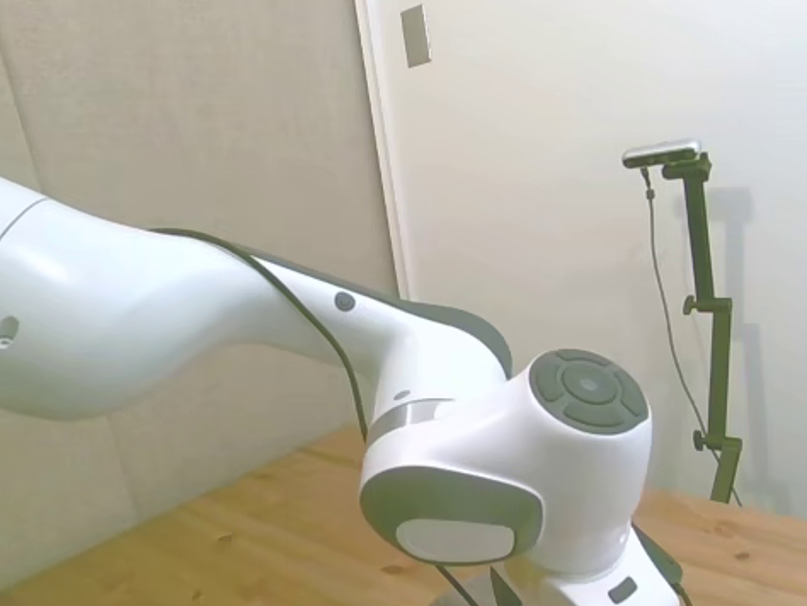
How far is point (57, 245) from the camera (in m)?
0.316
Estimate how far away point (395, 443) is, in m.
0.395
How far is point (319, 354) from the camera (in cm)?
46.7
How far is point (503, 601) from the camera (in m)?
0.605
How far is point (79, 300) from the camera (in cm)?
31.3
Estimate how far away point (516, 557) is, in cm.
45.6
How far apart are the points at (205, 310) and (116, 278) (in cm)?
5.3
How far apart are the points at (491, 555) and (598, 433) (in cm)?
10.6
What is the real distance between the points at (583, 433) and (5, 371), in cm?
28.5
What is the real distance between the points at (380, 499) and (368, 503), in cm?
1.4
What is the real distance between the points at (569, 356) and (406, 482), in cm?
12.0
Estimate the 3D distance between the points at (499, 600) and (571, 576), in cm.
19.4
